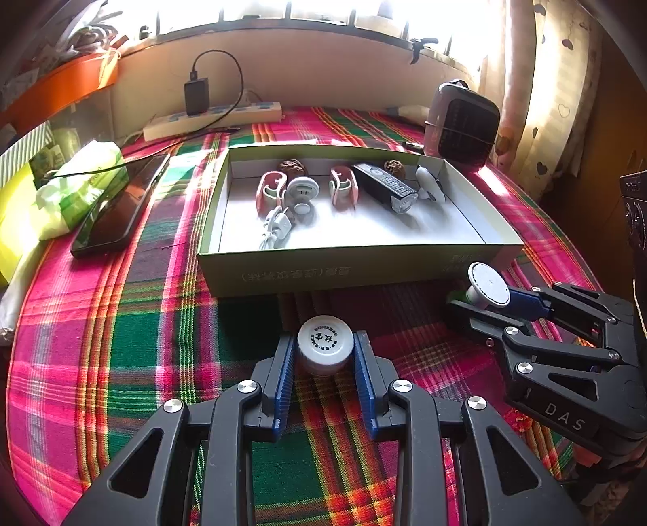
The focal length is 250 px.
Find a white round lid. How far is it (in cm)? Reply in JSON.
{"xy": [324, 338], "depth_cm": 11.3}
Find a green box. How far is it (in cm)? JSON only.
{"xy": [367, 227], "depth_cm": 19.7}
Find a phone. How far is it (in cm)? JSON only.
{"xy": [120, 194], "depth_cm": 19.5}
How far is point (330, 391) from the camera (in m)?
0.116
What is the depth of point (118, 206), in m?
0.179
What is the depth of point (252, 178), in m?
0.226
